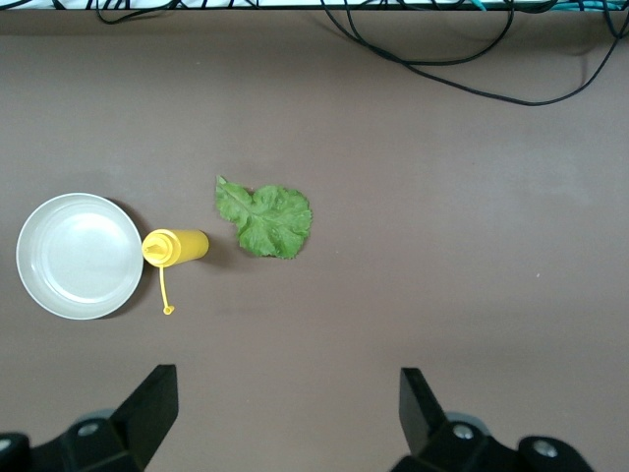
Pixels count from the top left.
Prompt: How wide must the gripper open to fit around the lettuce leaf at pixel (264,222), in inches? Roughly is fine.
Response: Probably around 6 inches.

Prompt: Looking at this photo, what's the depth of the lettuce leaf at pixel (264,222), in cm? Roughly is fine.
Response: Roughly 60 centimetres.

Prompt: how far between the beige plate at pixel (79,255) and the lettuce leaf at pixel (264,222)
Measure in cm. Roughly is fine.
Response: That's roughly 30 centimetres.

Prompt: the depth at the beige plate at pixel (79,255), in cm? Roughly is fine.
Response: Roughly 60 centimetres from the viewpoint.

